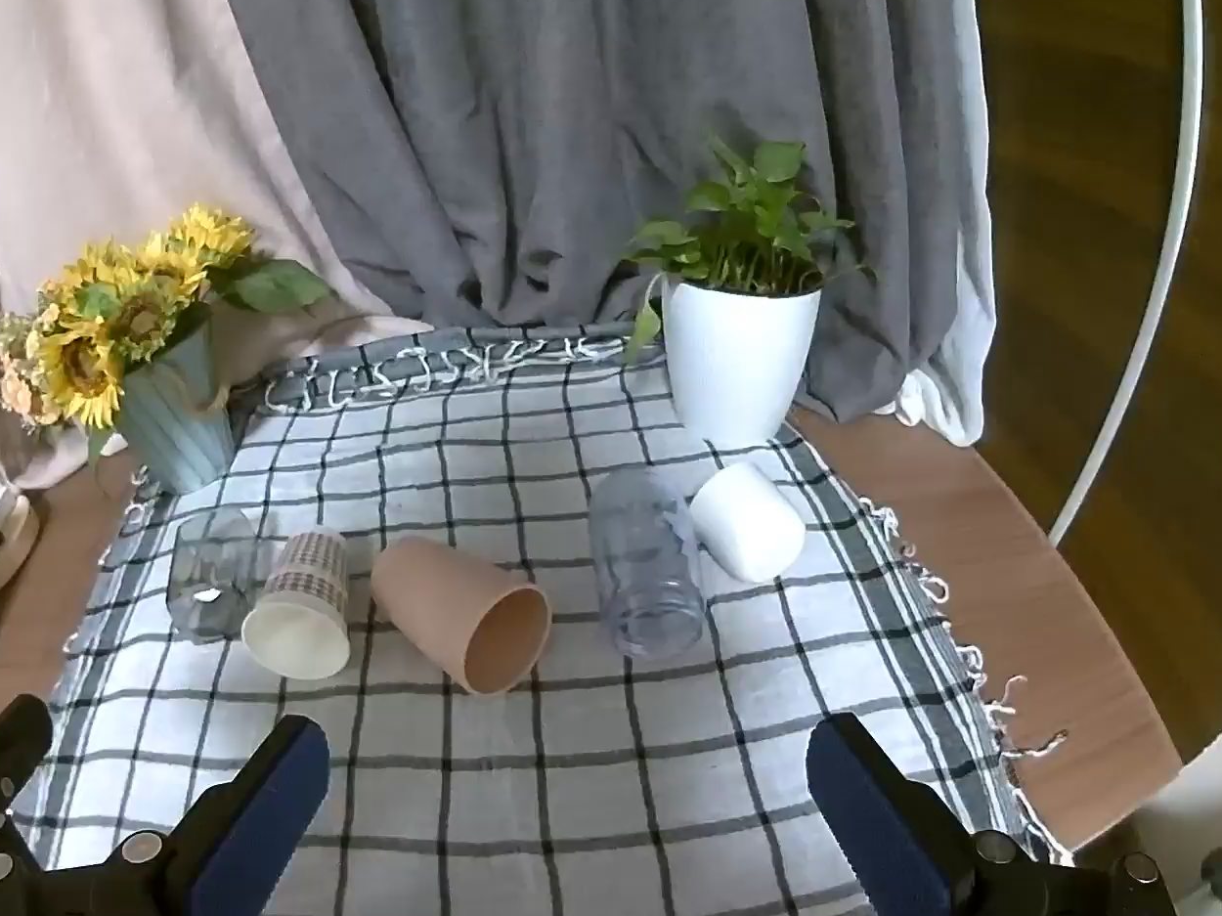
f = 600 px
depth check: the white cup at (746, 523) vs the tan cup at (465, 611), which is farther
The white cup.

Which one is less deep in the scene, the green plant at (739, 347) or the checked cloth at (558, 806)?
The checked cloth.

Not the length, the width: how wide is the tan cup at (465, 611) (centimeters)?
6.9 centimeters.

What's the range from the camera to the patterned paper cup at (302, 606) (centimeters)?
34.3 centimeters.

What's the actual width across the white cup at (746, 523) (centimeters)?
8.4 centimeters.

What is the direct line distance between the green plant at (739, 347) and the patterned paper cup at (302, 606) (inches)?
14.9 inches.

